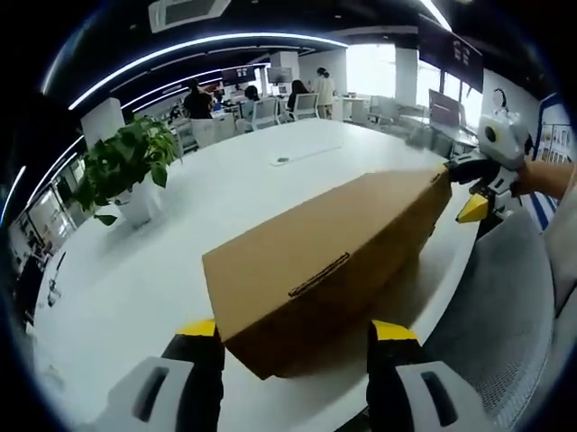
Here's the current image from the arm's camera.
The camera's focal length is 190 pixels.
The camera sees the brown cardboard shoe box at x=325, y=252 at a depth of 13.5 cm.
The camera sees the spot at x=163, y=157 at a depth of 40.0 cm.
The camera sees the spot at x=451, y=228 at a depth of 32.9 cm.
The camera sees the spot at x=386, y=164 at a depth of 56.2 cm.
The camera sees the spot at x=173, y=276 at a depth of 29.2 cm.
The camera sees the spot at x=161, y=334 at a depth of 21.1 cm.
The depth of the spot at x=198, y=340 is 7.2 cm.
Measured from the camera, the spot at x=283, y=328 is 10.2 cm away.
